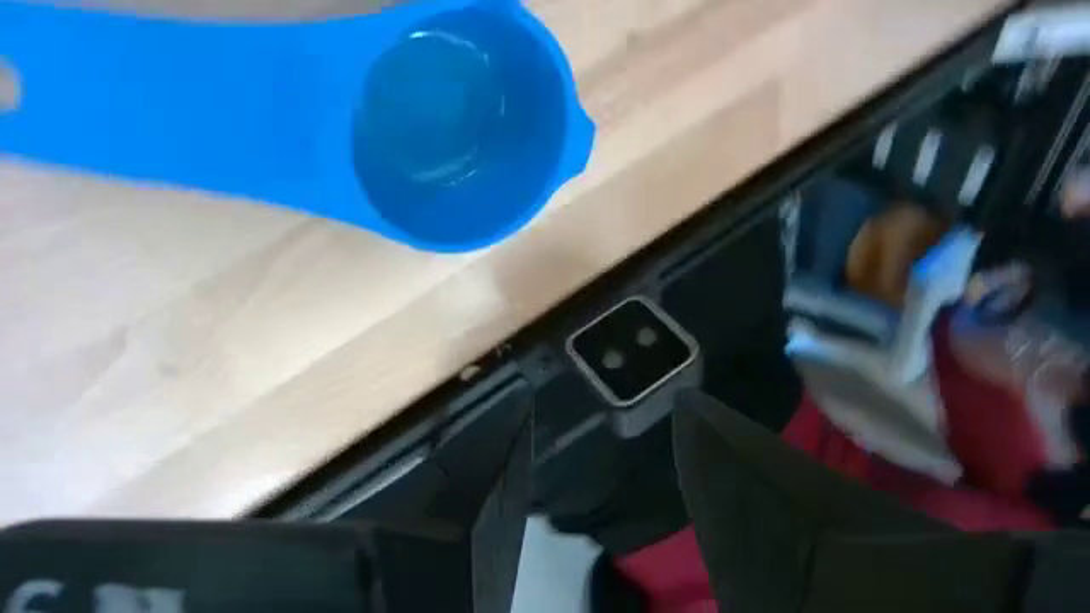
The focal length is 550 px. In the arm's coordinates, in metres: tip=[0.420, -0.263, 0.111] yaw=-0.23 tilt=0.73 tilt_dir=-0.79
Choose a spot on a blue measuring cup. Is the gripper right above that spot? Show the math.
Blue measuring cup: pixel (392, 120)
Going straight down, the gripper lands at: (432, 250)
Error right in the image: about 0.006 m (measured in the arm's xy plane; from this camera angle, the point appears left of the landing spot)
Error up in the image: about 0.027 m
Image right, in the arm's axes = (cos(yaw), sin(yaw)) = (cos(-0.23), sin(-0.23)) = (0.974, -0.228)
Image up, in the arm's axes = (-sin(yaw), cos(yaw)) = (0.228, 0.974)
Move = error right * image right + error up * image up = 0.006 * (0.974, -0.228) + 0.027 * (0.228, 0.974) = (0.012, 0.025) m
Target = tip + move = (0.420, -0.263) + (0.012, 0.025) = (0.432, -0.238) m
Length of the move = sqrt(0.012^2 + 0.025^2) = 0.028 m
Lined up (within 0.02 m)? 0.028 >= 0.02, so no
